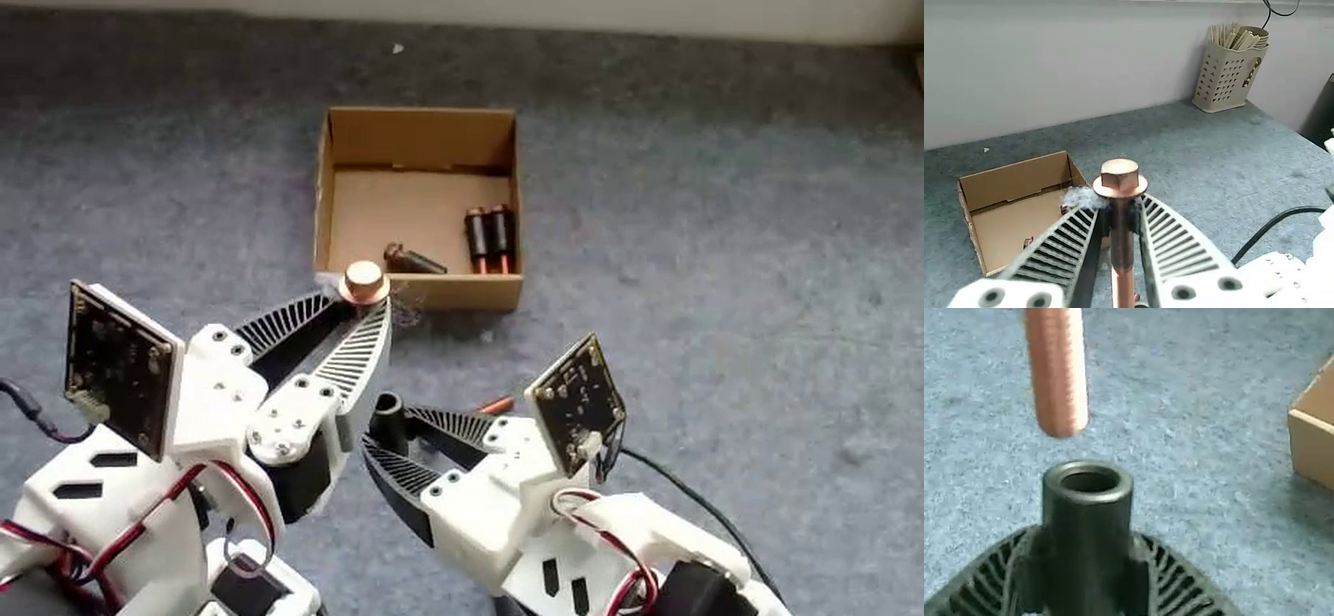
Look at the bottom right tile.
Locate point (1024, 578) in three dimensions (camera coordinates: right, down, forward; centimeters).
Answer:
(-2.0, 2.3, 10.9)

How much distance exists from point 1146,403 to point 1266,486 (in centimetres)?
11.5

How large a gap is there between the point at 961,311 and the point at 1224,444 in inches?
13.74

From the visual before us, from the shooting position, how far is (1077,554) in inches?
4.26

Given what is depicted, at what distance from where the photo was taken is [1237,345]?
415 mm

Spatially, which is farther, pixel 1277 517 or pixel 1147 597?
pixel 1277 517

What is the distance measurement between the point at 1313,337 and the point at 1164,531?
0.612 feet

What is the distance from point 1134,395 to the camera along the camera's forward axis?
16.20 inches

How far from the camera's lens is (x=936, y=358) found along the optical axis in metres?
0.52

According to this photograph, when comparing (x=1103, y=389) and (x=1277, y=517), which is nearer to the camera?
(x=1277, y=517)

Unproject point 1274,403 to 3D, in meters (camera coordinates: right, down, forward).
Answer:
(0.097, -0.039, 0.367)

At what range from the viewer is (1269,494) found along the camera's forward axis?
324 mm

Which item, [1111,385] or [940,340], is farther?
[940,340]

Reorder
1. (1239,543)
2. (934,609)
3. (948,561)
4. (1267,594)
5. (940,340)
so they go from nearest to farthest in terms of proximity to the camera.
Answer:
(934,609), (1267,594), (1239,543), (948,561), (940,340)

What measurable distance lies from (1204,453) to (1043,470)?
0.375 ft

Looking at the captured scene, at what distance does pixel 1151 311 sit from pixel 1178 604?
1.331 feet

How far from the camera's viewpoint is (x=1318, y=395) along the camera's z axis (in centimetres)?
30.8

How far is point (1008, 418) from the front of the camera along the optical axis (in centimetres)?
43.5

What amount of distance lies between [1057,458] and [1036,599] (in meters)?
0.28

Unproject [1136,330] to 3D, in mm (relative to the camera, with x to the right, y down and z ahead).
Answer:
(7, -111, 462)

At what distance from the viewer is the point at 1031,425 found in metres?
0.42

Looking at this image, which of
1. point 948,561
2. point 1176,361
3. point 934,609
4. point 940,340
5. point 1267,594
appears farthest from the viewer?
point 940,340

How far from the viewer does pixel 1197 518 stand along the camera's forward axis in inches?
12.88
